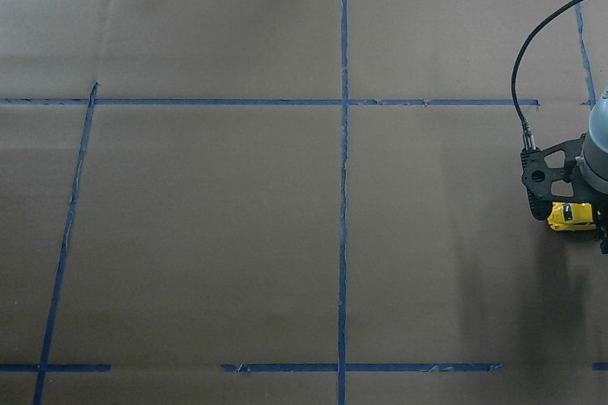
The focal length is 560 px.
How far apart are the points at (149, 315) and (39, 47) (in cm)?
49.4
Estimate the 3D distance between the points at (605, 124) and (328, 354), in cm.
47.0
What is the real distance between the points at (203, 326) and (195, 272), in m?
0.076
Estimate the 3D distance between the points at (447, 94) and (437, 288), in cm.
30.8
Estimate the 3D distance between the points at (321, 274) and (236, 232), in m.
0.139
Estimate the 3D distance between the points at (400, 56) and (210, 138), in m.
0.335
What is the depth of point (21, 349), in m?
0.759
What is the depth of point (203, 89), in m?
0.902
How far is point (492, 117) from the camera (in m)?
0.890
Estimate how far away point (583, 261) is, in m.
0.812
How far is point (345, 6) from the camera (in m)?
0.964
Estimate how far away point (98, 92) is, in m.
0.896
